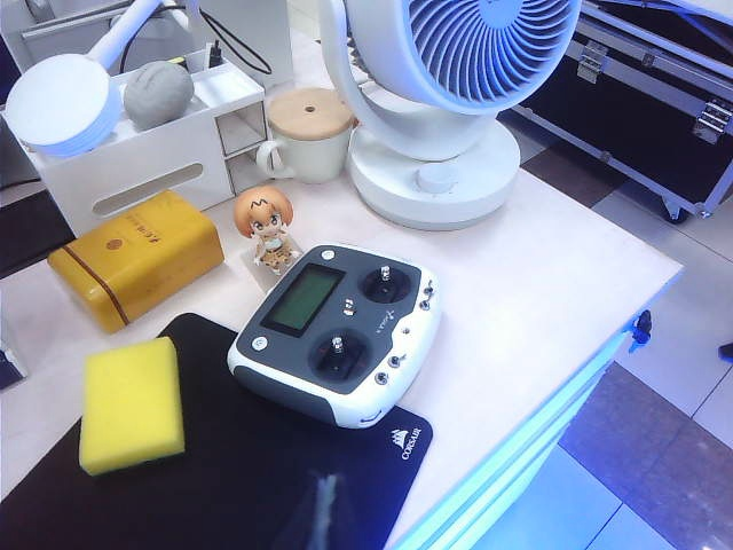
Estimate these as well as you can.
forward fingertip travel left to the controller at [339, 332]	0.298 meters.
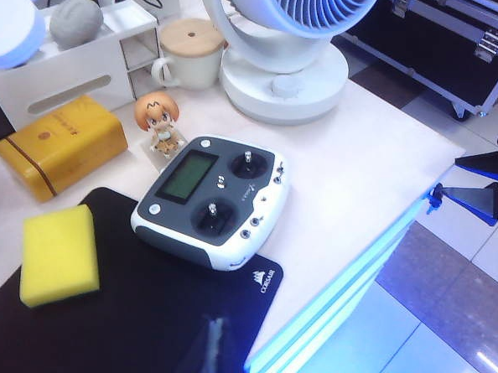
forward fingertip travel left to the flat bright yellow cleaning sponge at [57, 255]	0.248 meters.
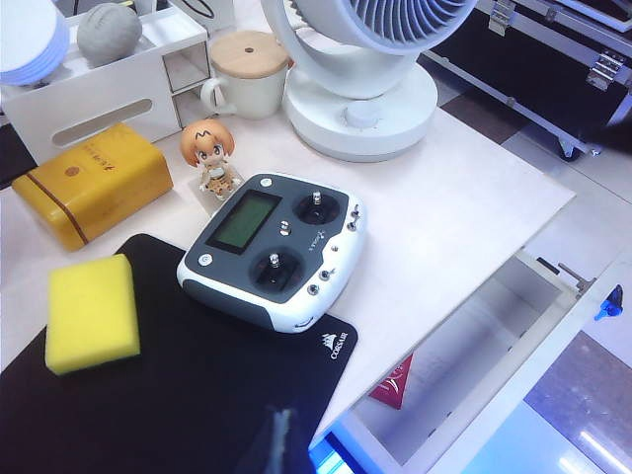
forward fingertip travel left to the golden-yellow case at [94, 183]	0.368 meters.
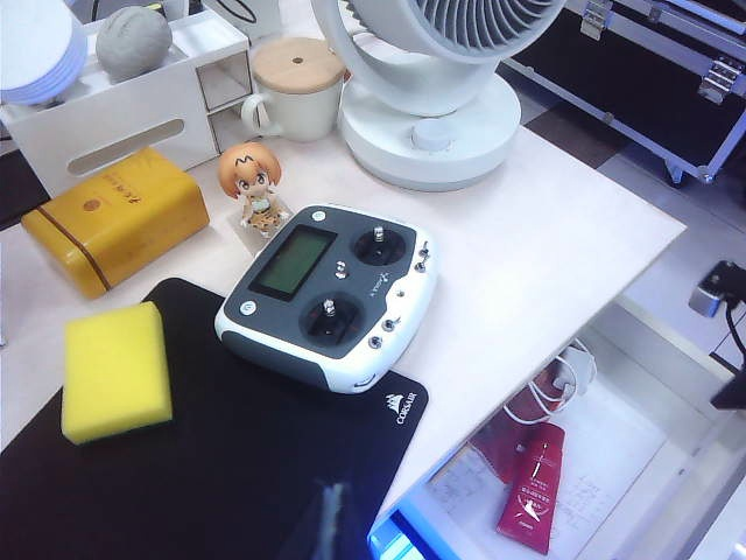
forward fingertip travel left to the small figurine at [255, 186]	0.399 meters.
